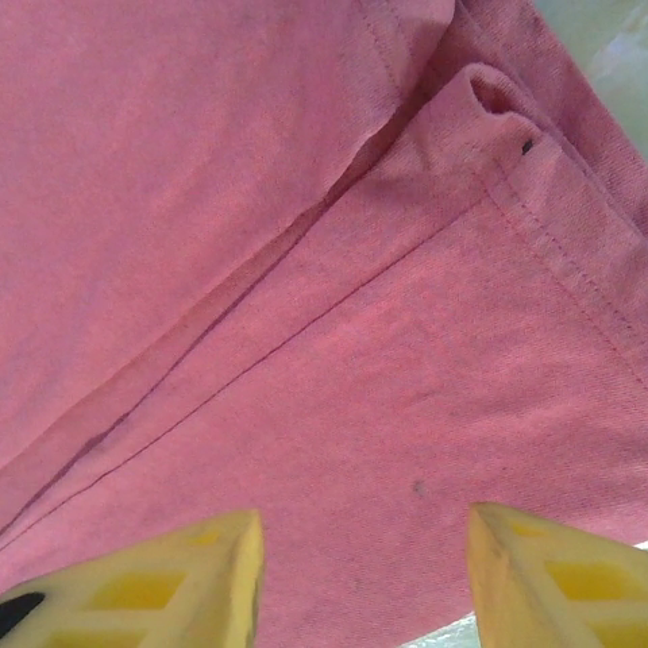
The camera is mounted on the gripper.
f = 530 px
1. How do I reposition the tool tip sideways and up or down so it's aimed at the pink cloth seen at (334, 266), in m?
0.008 metres to the left and 0.021 metres up, roughly.
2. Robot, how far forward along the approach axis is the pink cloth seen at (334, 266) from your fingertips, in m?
Estimated 0.082 metres.
